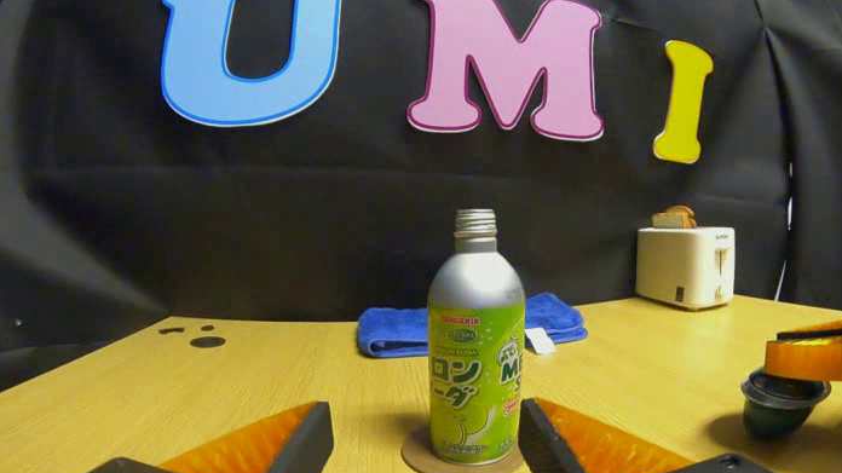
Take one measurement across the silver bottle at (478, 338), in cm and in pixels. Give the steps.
Real size ≈ 5.9 cm
Opposite edges: (428, 338), (523, 338)
Size in the image = 523 - 428 = 95 px
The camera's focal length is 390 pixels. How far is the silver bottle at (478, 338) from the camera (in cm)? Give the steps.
Distance = focal length × real size / size in the image = 390 × 5.9 / 95 = 24.2 cm
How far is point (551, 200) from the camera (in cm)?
72.7
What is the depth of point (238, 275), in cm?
62.3
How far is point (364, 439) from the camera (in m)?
0.275
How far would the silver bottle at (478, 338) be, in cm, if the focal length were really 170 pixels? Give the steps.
Distance = focal length × real size / size in the image = 170 × 5.9 / 95 = 10.6 cm
